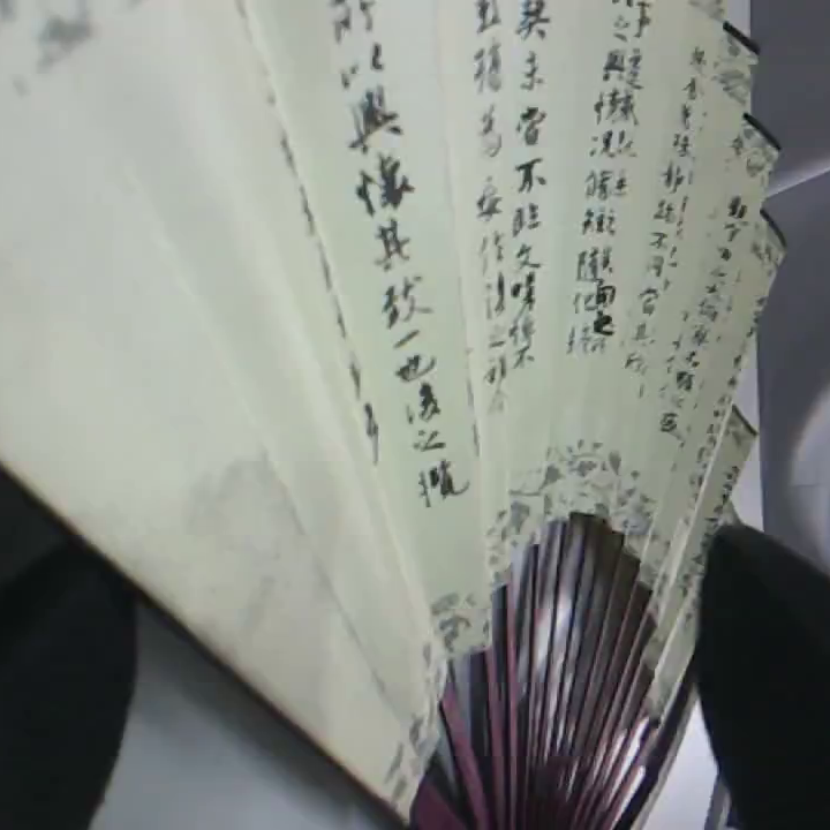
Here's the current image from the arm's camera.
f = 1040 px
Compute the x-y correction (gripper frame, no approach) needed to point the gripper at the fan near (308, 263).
left 2 cm; up 3 cm
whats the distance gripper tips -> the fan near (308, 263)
approximately 6 cm
